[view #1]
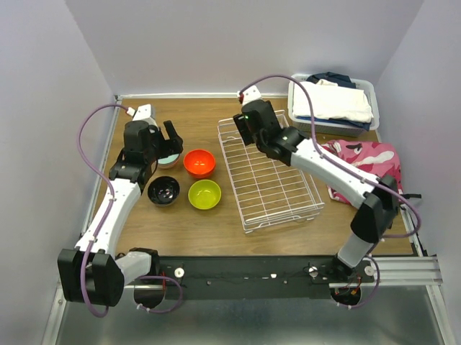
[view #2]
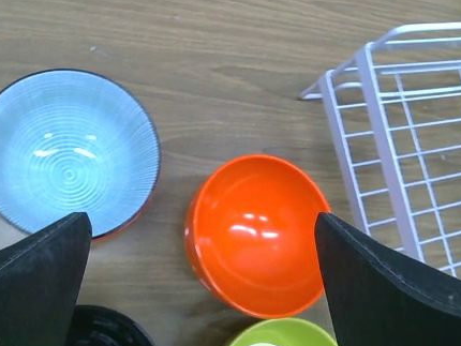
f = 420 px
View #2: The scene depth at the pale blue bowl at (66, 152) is 29.5 cm.
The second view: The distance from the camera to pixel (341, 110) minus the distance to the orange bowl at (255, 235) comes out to 10.2 cm.
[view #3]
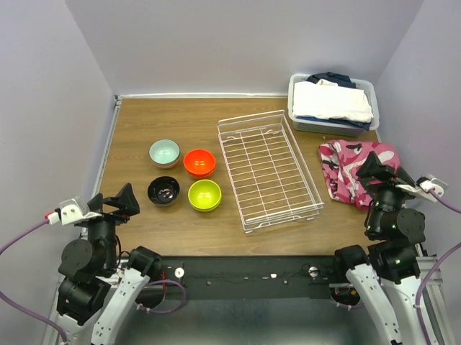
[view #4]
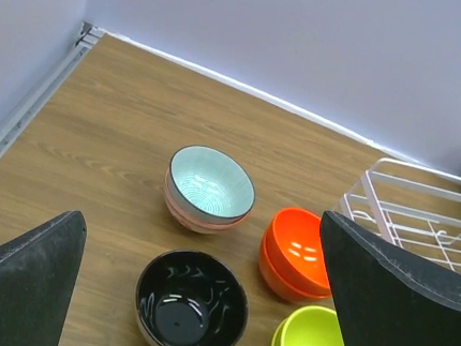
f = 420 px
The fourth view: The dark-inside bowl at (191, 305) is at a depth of 44.6 cm.
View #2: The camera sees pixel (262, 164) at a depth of 30.8 cm.
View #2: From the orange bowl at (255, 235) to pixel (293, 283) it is 4.5 cm.
